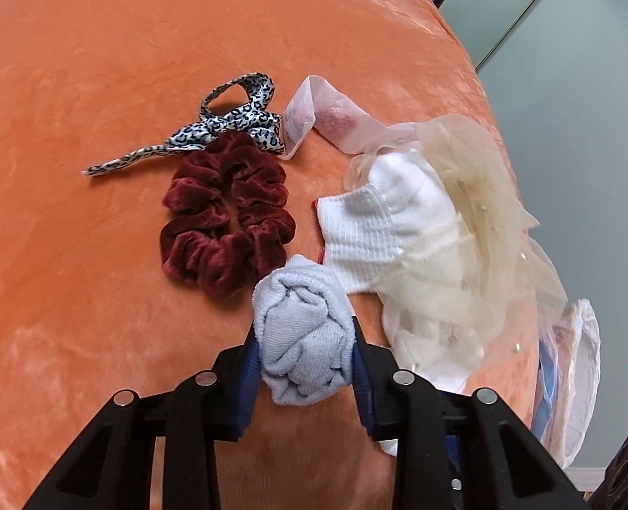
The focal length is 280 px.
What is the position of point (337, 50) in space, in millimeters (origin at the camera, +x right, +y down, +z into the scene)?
(28, -222, 247)

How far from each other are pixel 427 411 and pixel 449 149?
0.118m

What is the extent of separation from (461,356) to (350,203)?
0.359ft

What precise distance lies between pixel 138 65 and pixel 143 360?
220 millimetres

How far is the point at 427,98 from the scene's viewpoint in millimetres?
276

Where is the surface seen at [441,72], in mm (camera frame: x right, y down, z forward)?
(194, -271, 327)

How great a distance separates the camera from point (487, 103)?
0.368 metres

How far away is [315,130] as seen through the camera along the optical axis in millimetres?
197

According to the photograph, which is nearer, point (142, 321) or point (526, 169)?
point (142, 321)

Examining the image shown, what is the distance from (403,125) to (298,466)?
231 mm

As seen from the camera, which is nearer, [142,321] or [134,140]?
[142,321]

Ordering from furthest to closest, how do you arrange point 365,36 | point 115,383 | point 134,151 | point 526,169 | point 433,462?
point 526,169 > point 365,36 > point 134,151 > point 115,383 > point 433,462

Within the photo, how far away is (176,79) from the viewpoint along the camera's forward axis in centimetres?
16.7

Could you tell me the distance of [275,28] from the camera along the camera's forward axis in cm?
22.7

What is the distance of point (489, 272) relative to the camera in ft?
0.466

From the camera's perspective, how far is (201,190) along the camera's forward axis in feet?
0.432

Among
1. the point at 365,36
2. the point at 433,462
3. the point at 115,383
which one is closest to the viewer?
the point at 433,462

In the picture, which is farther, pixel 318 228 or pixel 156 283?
pixel 318 228

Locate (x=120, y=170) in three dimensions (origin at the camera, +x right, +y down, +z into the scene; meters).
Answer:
(-0.116, -0.050, 0.135)

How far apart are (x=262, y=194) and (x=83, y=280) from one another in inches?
4.24

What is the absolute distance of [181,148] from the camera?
146 millimetres

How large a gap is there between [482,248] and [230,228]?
0.465 ft

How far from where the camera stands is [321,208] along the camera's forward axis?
0.165m
